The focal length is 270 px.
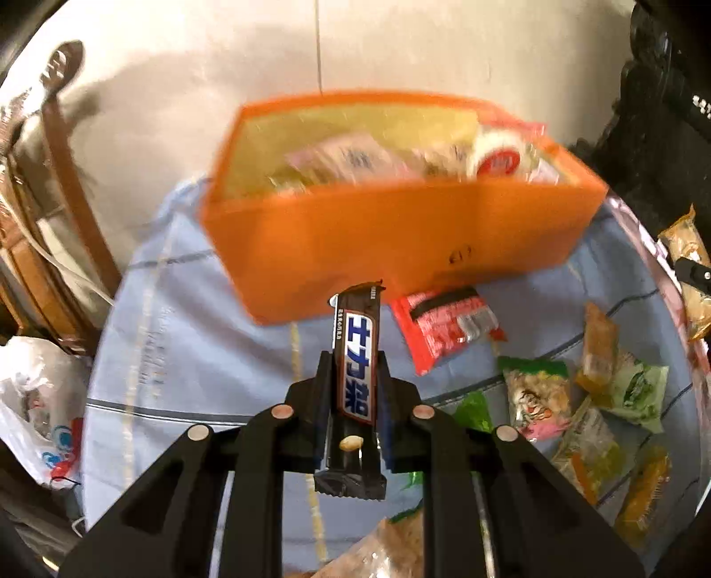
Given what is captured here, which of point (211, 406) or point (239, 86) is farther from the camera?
point (239, 86)

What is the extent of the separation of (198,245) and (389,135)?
0.851ft

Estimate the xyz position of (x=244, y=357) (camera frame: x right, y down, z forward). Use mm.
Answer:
(-80, 46, 189)

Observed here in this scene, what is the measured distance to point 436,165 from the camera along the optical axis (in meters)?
0.287

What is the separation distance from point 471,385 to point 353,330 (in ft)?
0.364

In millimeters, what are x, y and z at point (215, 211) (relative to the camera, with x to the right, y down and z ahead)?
(-64, -39, 114)

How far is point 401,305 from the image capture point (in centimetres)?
20.7

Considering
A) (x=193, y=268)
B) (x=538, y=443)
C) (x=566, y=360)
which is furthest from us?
(x=193, y=268)

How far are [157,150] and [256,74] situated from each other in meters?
0.191

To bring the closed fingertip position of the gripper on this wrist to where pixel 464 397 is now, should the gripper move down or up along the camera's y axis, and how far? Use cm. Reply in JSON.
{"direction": "down", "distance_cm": 3.7}

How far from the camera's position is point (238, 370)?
183 millimetres

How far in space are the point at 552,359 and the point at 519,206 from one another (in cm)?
13.0

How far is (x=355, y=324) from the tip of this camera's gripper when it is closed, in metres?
0.022

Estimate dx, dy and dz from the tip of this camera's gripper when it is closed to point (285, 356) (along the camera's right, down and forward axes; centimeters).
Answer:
(-4.7, 1.0, 5.9)

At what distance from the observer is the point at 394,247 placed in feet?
0.528

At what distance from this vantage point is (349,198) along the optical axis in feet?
0.410

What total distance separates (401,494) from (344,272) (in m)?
0.146

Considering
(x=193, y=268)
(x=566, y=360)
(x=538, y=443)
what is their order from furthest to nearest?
(x=193, y=268)
(x=566, y=360)
(x=538, y=443)

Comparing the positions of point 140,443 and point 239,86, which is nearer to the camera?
point 140,443

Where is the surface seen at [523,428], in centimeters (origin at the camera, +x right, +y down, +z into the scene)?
(12.0, 9.3, 14.5)

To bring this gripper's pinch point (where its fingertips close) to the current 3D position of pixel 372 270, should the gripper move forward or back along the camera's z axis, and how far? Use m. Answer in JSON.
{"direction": "forward", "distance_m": 0.044}

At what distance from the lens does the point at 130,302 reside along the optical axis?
217 mm

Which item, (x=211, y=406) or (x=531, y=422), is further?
(x=211, y=406)

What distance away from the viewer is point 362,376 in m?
0.110

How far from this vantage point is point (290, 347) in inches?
7.65

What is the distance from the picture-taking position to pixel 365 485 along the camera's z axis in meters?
0.086

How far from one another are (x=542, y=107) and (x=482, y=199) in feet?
1.176
